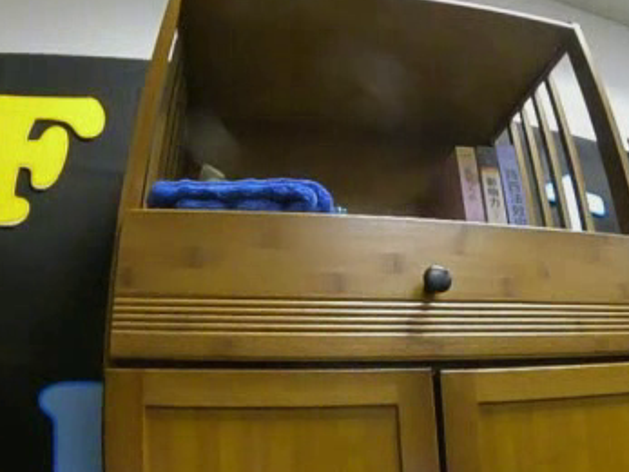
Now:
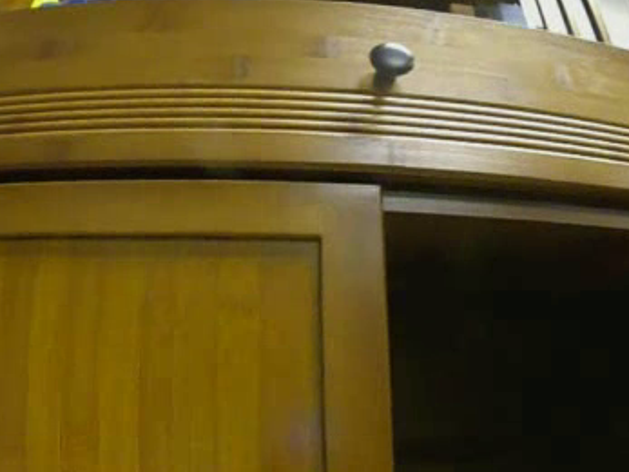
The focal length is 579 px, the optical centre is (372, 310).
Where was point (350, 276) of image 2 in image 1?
[417, 427]
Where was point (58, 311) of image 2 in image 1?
[240, 455]
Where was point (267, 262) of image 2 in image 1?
[366, 421]
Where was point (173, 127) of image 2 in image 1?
[299, 332]
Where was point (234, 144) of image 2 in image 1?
[341, 345]
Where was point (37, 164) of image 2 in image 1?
[209, 357]
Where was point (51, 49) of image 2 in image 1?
[195, 257]
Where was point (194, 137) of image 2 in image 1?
[315, 339]
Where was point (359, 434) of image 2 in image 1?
out of view
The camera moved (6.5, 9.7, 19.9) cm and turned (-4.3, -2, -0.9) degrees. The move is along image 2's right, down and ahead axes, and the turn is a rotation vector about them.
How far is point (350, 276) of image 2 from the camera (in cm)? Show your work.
In image 1: (417, 427)
Lens distortion: too large to triangulate
Depth by eye ≈ 29.5 cm
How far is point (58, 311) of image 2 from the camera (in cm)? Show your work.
In image 1: (240, 455)
Lens distortion: too large to triangulate
Depth by eye ≈ 26.3 cm
